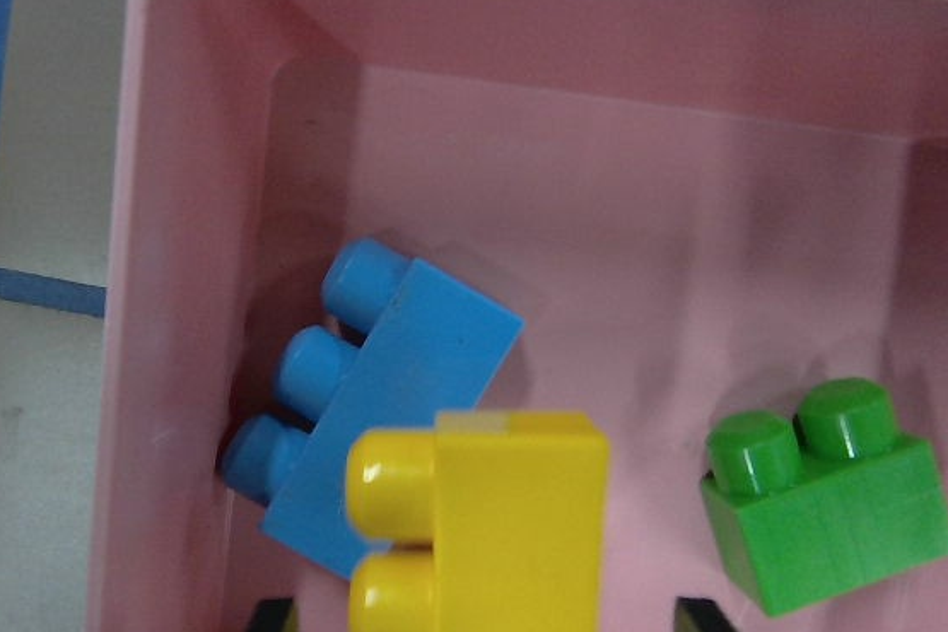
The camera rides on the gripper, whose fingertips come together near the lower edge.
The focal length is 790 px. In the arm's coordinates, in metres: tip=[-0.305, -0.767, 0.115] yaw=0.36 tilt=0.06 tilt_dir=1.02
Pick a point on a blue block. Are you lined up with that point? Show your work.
Blue block: at (438, 344)
Going straight down, the gripper lands at: (489, 604)
Error right in the image ≈ -0.008 m
Error up in the image ≈ 0.051 m
Image right, in the arm's axes = (cos(yaw), sin(yaw)) = (cos(0.36), sin(0.36)) = (0.936, 0.352)
Image up, in the arm's axes = (-sin(yaw), cos(yaw)) = (-0.352, 0.936)
Move = error right × image right + error up × image up = -0.008 × (0.936, 0.352) + 0.051 × (-0.352, 0.936) = (-0.025, 0.045) m
Goal = tip + move = (-0.305, -0.767) + (-0.025, 0.045) = (-0.330, -0.722) m
Length of the move = √((-0.025)² + 0.045²) = 0.051 m
Lined up (within 0.02 m)? 0.051 ≥ 0.02, so no
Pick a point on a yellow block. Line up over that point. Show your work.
Yellow block: at (487, 497)
Going straight down, the gripper lands at: (489, 604)
Error right in the image ≈ -0.001 m
Error up in the image ≈ 0.024 m
Image right, in the arm's axes = (cos(yaw), sin(yaw)) = (cos(0.36), sin(0.36)) = (0.936, 0.352)
Image up, in the arm's axes = (-sin(yaw), cos(yaw)) = (-0.352, 0.936)
Move = error right × image right + error up × image up = -0.001 × (0.936, 0.352) + 0.024 × (-0.352, 0.936) = (-0.009, 0.022) m
Goal = tip + move = (-0.305, -0.767) + (-0.009, 0.022) = (-0.314, -0.745) m
Length of the move = √((-0.009)² + 0.022²) = 0.024 m
Already lined up (within 0.02 m)? 0.024 ≥ 0.02, so no
